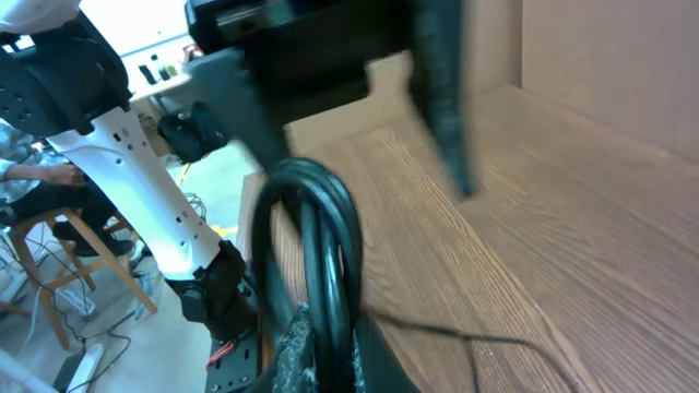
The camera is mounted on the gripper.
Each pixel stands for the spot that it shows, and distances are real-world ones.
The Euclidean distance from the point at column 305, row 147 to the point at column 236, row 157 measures two hundred forty-two centimetres.
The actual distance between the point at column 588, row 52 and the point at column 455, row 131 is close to seventy-nine centimetres.
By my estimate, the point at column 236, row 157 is three hundred twenty-five centimetres from the camera.
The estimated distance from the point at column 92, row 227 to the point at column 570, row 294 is two hundred five centimetres.
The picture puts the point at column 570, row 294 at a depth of forty-five centimetres.
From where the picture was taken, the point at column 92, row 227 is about one hundred seventy-seven centimetres away.
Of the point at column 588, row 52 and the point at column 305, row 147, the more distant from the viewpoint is the point at column 305, row 147.
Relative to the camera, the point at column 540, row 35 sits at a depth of eighty-six centimetres.
